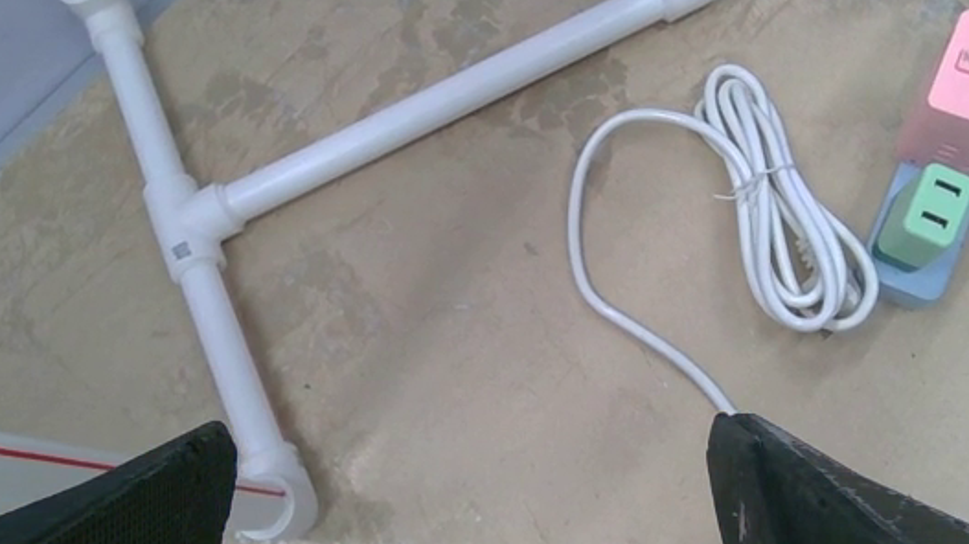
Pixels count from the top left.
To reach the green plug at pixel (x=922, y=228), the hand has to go right.
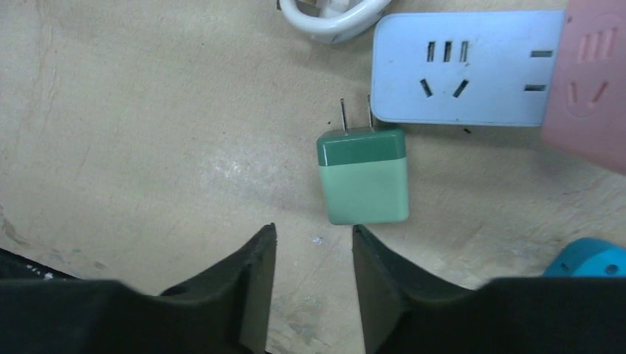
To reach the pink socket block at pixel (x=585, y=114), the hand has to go right.
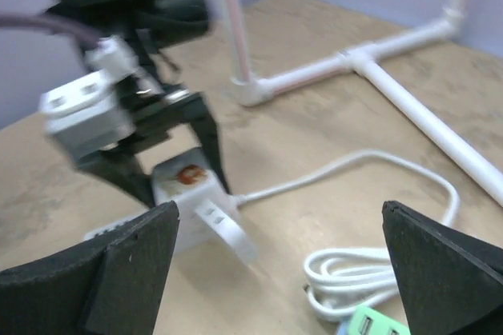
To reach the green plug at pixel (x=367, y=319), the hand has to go right.
